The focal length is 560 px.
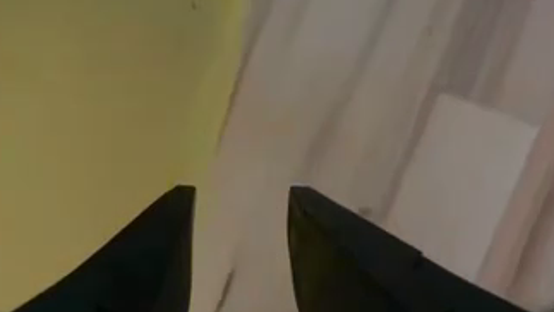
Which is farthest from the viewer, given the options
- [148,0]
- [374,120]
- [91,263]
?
[374,120]

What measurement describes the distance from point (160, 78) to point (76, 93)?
0.031 meters

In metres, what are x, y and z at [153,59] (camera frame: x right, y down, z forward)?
(-0.045, -0.035, 0.196)

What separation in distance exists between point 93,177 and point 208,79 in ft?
0.184

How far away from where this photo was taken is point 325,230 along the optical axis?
8.7 centimetres

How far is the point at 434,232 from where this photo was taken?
0.226 m

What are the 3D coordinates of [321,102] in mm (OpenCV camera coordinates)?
(16, -20, 209)

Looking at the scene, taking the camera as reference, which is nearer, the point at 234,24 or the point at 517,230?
the point at 234,24

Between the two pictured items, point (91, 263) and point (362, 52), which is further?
point (362, 52)

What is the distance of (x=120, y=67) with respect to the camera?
195 mm

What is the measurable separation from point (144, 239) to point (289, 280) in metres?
0.148

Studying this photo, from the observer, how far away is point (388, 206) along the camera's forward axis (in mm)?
221

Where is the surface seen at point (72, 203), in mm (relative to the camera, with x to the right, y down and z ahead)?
(-76, 18, 201)

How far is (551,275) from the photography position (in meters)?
0.238

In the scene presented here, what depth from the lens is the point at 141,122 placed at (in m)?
0.199

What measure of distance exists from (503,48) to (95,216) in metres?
0.165

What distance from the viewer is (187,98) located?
20.0cm

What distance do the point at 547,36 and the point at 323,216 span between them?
16.5 centimetres

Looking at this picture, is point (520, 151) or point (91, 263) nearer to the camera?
point (91, 263)

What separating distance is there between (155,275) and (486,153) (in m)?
0.182

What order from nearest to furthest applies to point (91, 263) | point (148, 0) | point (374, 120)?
point (91, 263)
point (148, 0)
point (374, 120)

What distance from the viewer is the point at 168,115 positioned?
200 mm

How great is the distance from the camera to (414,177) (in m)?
0.221
